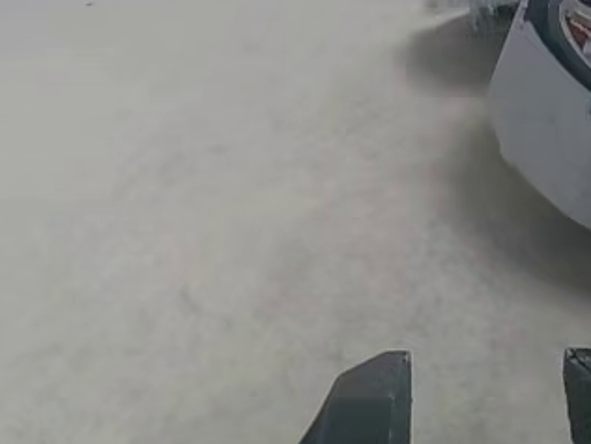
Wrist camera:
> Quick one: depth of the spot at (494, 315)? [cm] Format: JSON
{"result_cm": 14.5}
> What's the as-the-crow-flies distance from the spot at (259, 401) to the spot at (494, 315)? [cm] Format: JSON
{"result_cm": 5.0}
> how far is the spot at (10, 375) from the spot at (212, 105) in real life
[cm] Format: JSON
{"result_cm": 9.8}
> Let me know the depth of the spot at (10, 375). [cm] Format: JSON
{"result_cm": 15.7}
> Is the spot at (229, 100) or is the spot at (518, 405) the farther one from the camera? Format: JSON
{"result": "spot at (229, 100)"}
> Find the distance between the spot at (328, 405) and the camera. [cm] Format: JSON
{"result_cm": 7.9}
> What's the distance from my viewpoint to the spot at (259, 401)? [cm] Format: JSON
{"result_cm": 14.1}
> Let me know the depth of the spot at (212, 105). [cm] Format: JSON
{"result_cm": 22.1}
